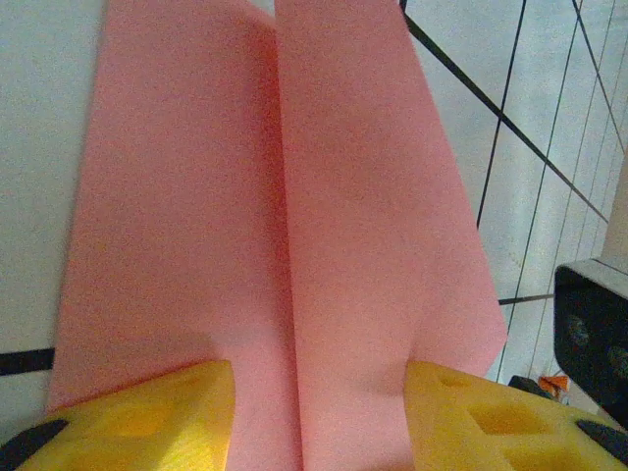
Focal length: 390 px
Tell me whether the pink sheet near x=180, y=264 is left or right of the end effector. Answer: Left, that's it.
